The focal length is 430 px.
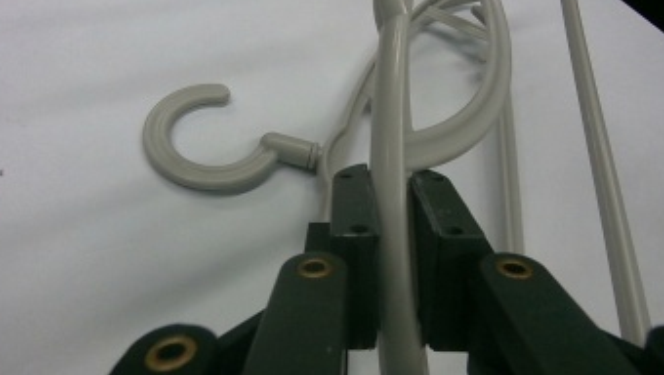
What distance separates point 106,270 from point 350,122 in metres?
0.140

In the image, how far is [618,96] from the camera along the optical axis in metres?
0.318

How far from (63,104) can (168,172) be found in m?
0.067

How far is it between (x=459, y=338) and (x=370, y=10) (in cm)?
29.5

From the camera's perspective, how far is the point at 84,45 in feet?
0.772

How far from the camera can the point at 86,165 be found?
19.6cm

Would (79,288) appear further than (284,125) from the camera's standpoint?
No

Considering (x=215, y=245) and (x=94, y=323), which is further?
(x=215, y=245)

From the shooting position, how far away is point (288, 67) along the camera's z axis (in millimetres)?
264

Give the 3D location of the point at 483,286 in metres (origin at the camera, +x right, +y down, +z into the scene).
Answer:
(0.025, 0.016, 0.068)

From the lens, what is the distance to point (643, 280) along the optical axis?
22.8 centimetres

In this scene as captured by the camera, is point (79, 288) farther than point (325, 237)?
Yes

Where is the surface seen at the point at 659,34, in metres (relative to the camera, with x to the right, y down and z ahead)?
(0.315, -0.148, 0.384)

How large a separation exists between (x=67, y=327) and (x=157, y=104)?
4.31 inches

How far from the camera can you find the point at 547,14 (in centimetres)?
36.4

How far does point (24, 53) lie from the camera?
0.223 m

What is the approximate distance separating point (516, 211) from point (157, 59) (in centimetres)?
22.0

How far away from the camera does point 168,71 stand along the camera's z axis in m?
0.239

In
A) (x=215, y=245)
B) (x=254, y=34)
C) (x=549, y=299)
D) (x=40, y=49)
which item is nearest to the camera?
(x=549, y=299)

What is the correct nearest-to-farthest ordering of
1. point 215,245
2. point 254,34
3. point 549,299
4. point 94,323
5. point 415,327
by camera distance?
point 549,299 → point 415,327 → point 94,323 → point 215,245 → point 254,34

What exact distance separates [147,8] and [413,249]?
0.821 ft

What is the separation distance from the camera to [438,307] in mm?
78

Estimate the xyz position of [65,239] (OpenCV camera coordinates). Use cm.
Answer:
(-10.7, 2.1, 17.5)
